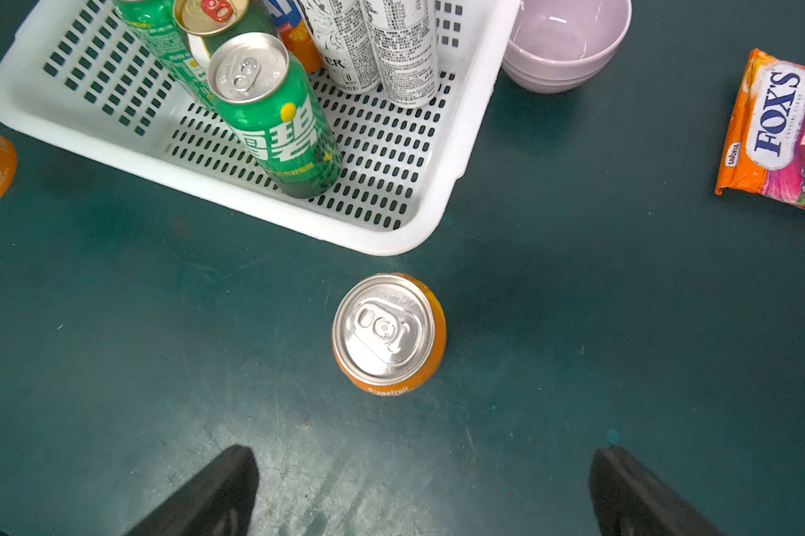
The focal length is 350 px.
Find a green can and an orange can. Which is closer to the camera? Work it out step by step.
Green can: at (265, 97), depth ~ 22.4 cm
Orange can: at (286, 19), depth ~ 30.5 cm
Compare the depths: 22.4 < 30.5
Closer to the camera: green can
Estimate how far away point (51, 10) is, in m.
0.274
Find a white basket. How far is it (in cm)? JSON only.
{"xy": [81, 88], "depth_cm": 29.7}
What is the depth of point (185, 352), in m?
0.310
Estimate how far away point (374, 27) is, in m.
0.270
